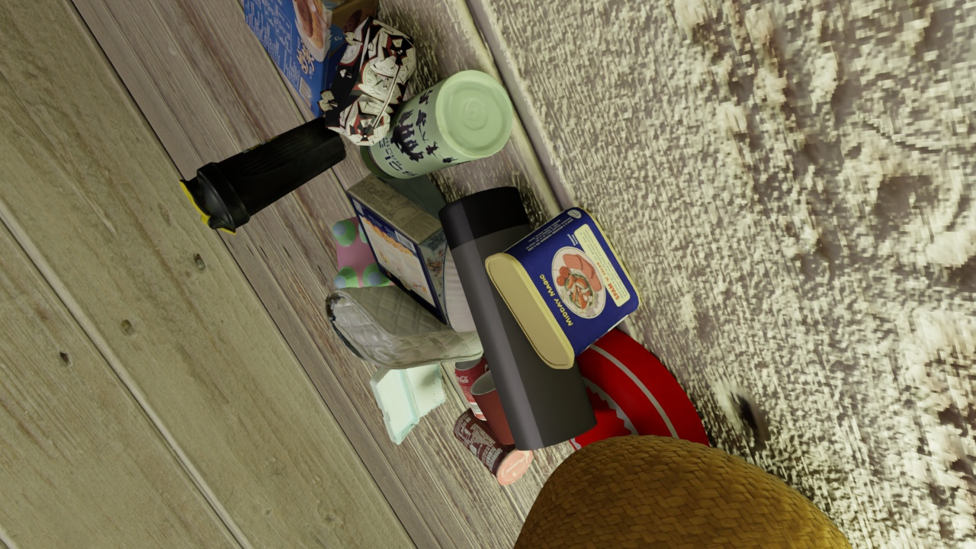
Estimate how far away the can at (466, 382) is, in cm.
103.6
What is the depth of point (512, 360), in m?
0.635
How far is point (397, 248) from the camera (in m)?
0.805
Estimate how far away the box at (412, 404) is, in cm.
122.7
